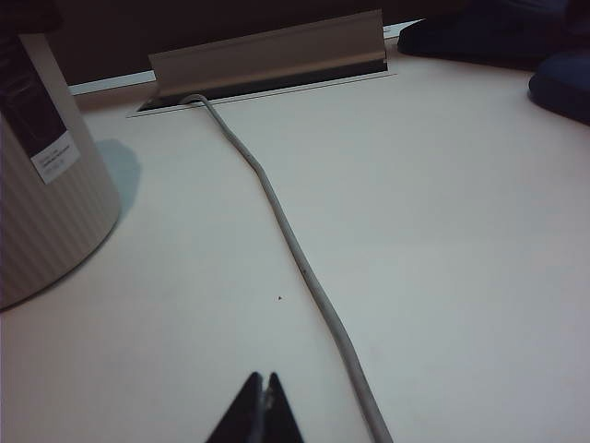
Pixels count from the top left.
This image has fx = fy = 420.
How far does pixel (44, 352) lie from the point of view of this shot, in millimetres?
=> Somewhere near 284 millimetres.
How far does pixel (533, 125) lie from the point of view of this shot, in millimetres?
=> Somewhere near 377 millimetres.
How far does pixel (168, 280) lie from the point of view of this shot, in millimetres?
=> Somewhere near 316 millimetres.
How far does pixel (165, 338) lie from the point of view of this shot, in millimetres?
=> Somewhere near 271 millimetres.
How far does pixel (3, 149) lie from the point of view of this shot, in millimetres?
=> Somewhere near 268 millimetres.
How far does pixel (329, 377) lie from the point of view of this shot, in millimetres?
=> Somewhere near 225 millimetres.
